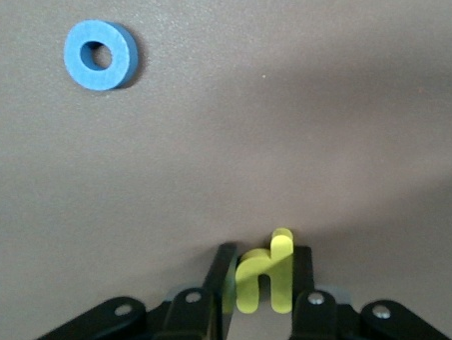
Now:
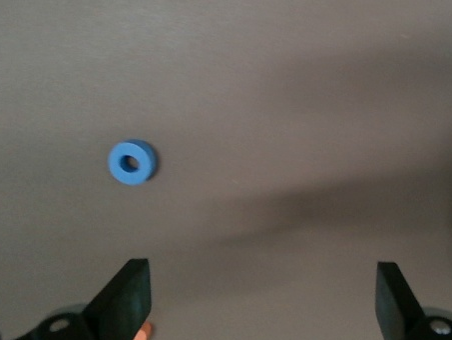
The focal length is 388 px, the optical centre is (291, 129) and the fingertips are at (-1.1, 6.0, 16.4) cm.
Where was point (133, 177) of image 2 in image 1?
[98, 78]
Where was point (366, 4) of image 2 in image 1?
out of view
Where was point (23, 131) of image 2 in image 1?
out of view
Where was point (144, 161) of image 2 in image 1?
[120, 55]
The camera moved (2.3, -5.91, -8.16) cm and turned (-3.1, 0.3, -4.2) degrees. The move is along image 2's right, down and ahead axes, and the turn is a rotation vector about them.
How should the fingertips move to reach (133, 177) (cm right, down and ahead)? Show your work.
Match in image 1: (98, 78)
Lens distortion: small
With the camera's turn undone = (98, 78) rotated by (3.1, -0.3, 4.2) degrees = (99, 42)
Shift in y = 42 − 177 = -135 px
Pixels from centre = 42 − 129 = -87 px
Depth = (focal length × move down − pixels from centre × move ahead) ÷ shift = (388 × (-5.91) − (-87) × (-8.16)) ÷ (-135) = (-2293.08 − 709.92) ÷ (-135) = -3003 ÷ (-135) = 22.2 cm
Right of the camera ≈ -9.2 cm
Down from the camera ≈ 2.8 cm
From the fingertips = (right, down, depth) − fingertips = (-9.2, 2.8, 22.2) − (-1.1, 6.0, 16.4) = (-8.1, -3.2, 5.8) cm
Between the fingers? no
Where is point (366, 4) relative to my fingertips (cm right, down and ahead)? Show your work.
Match in image 1: out of view, so can't triangulate
Depth by eye ≈ 19.9 cm
Right of the camera = (x − centre x) × depth ÷ focal length = (366 − 291) × 19.9 ÷ 388 = 3.8 cm
Down from the camera = (y − centre y) × depth ÷ focal length = (4 − 129) × 19.9 ÷ 388 = -6.4 cm
From the fingertips = (right, down, depth) − fingertips = (3.8, -6.4, 19.9) − (-1.1, 6.0, 16.4) = (4.9, -12.4, 3.5) cm
Between the fingers? no
